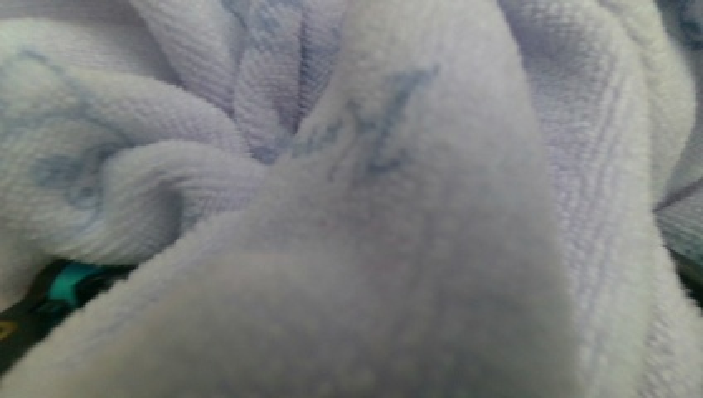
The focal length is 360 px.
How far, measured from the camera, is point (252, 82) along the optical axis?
0.081 m

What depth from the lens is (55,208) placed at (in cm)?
6.7
